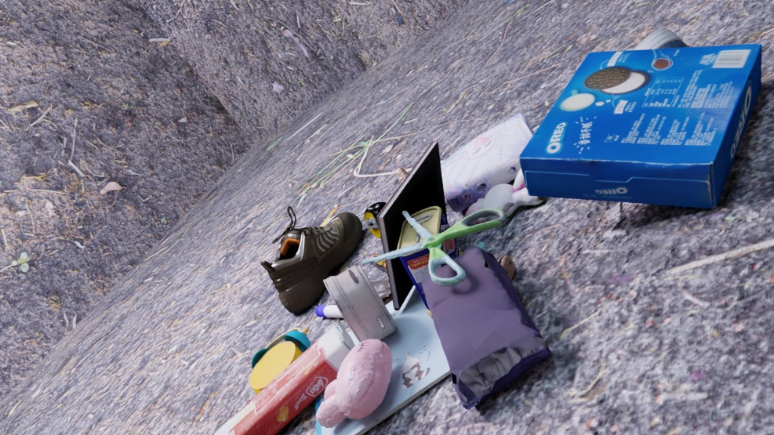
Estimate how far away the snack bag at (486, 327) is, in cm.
73.3
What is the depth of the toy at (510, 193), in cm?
97.7
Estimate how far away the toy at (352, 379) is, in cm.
79.4
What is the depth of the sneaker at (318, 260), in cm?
125.0
